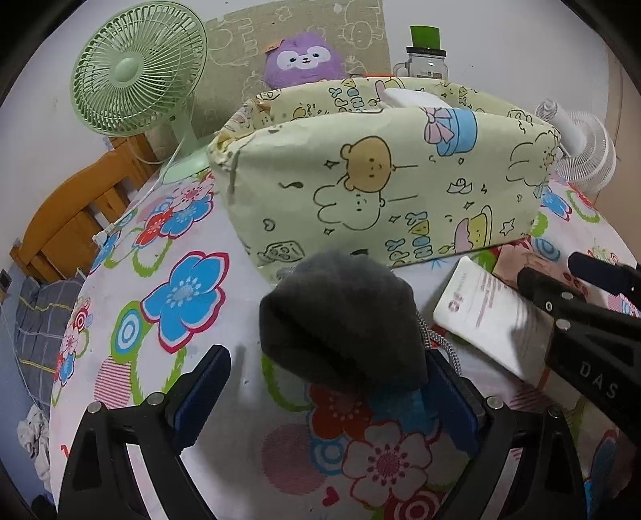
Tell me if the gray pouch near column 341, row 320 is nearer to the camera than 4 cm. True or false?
False.

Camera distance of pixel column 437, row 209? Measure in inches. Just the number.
4

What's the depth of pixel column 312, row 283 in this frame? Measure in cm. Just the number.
9

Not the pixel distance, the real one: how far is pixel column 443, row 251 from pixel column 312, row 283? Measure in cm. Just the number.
10

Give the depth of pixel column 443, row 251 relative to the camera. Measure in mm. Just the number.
139

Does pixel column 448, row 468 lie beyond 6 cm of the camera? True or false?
True.

